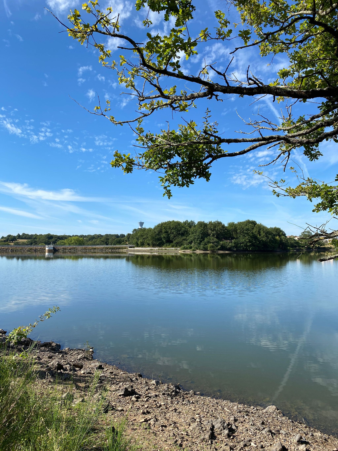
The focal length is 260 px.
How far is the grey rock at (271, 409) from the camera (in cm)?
628.1
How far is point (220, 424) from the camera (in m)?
5.227
